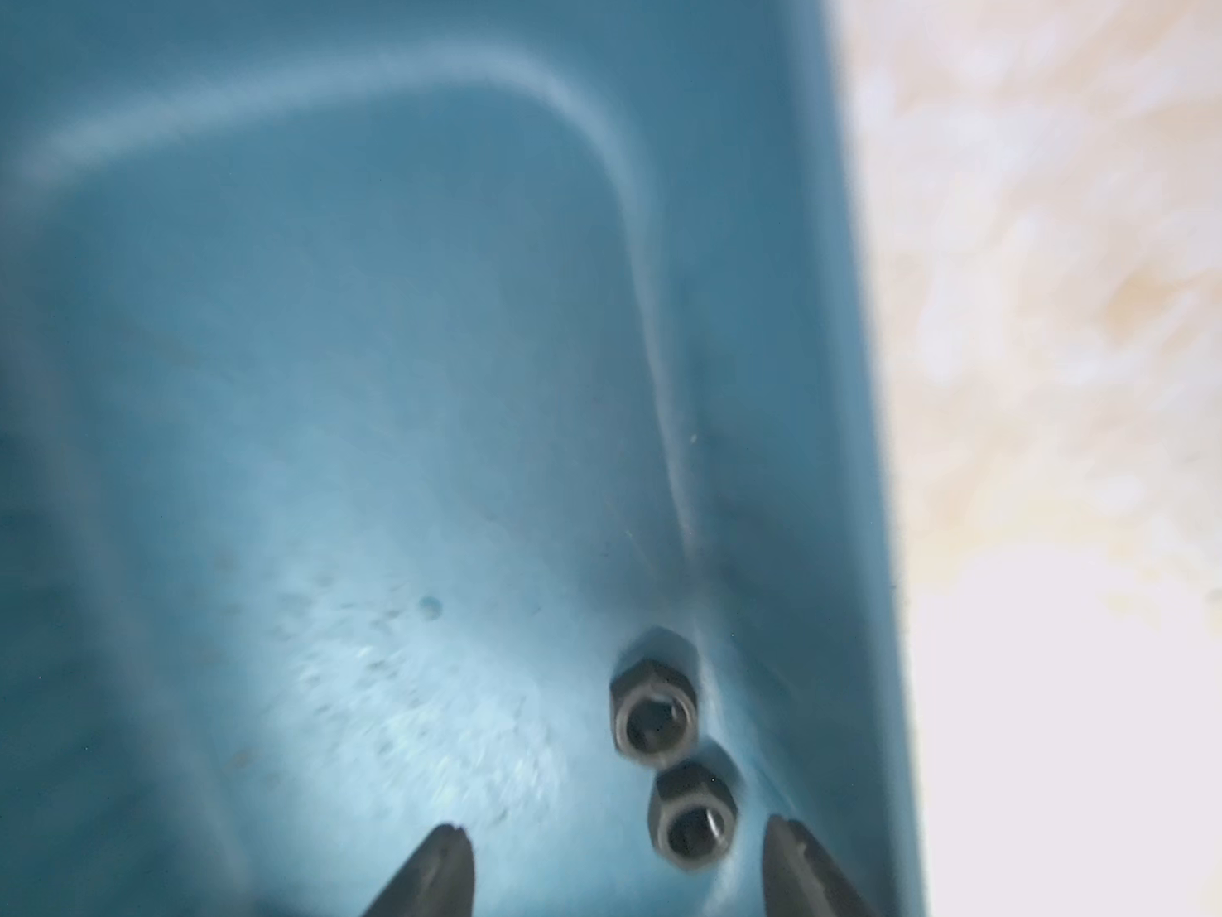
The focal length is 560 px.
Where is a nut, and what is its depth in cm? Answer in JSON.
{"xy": [694, 806], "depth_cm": 14.4}
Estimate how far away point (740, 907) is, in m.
0.154
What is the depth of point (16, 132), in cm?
10.6
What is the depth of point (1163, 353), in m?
0.144
